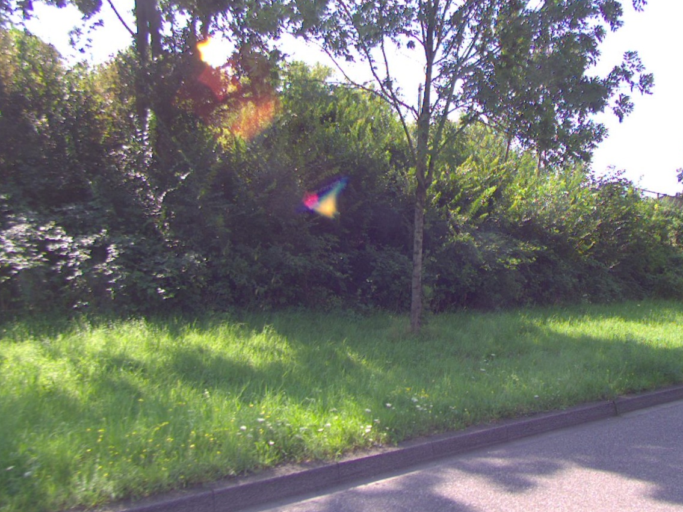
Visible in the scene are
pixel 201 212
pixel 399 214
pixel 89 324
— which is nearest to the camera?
pixel 89 324

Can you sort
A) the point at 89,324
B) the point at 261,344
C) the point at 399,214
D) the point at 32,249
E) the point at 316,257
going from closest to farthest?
1. the point at 261,344
2. the point at 89,324
3. the point at 32,249
4. the point at 316,257
5. the point at 399,214

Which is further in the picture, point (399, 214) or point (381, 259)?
point (399, 214)

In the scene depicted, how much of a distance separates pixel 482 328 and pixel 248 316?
445 cm

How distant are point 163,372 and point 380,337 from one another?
13.9ft

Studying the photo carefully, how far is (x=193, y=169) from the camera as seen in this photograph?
12.3 m

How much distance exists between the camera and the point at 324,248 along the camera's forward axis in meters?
15.5

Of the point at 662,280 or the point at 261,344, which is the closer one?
the point at 261,344

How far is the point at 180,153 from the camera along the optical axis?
1259 cm

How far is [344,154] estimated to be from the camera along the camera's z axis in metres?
15.0

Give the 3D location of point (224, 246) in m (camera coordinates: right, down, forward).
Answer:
(-2.66, -0.20, 13.95)

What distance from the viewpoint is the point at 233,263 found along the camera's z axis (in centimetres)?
1168

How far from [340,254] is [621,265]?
39.6 feet

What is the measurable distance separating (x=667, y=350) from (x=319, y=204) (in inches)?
281

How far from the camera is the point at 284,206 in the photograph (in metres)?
13.2

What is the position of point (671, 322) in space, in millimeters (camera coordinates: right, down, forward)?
(7920, 1534, 13881)

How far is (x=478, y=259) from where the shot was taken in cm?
1469

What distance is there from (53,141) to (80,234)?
2.74 meters

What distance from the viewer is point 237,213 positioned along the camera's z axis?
12.8m

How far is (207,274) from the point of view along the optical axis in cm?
1150

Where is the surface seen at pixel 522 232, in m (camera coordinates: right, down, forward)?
(5.10, -0.64, 16.63)

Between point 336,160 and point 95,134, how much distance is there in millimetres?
5259

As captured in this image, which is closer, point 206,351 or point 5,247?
point 206,351
